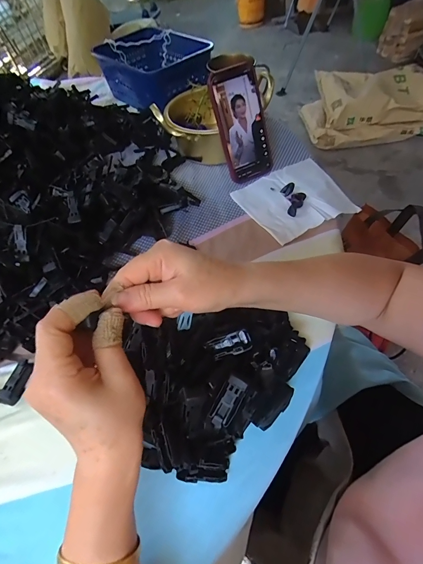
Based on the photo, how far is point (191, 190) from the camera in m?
0.526

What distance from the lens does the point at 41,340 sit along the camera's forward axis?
189mm

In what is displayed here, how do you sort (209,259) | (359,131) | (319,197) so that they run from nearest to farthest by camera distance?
1. (209,259)
2. (319,197)
3. (359,131)

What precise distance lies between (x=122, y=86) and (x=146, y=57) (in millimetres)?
148

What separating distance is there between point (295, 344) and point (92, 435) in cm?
21.6

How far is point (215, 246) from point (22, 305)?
0.250 metres

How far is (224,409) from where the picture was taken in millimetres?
275

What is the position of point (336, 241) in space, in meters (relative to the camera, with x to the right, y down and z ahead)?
(0.178, -0.058, 0.447)

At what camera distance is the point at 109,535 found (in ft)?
0.652

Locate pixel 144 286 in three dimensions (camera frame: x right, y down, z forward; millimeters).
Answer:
(-52, 3, 244)

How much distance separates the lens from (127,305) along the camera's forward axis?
23.8 cm

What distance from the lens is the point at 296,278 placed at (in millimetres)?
289

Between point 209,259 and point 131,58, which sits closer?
point 209,259

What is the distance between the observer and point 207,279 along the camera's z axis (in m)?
0.239

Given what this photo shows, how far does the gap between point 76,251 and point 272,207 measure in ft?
0.965

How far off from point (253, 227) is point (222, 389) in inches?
10.02

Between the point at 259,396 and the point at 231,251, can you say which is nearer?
the point at 259,396

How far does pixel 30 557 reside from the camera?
0.863 ft

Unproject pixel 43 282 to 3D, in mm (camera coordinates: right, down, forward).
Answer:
(-198, 0, 367)

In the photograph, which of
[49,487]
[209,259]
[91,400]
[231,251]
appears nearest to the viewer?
[91,400]

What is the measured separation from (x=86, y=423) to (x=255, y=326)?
7.59 inches

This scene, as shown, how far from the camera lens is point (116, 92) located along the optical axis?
756 mm

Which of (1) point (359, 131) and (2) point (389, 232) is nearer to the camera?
(2) point (389, 232)
